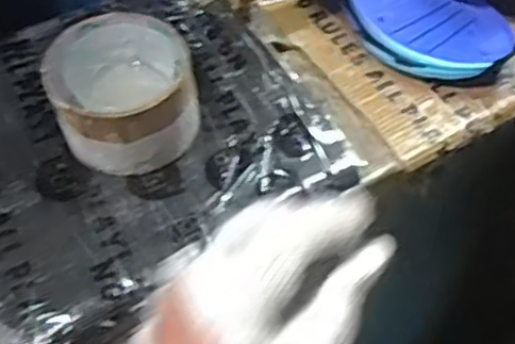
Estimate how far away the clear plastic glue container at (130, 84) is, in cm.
46.1
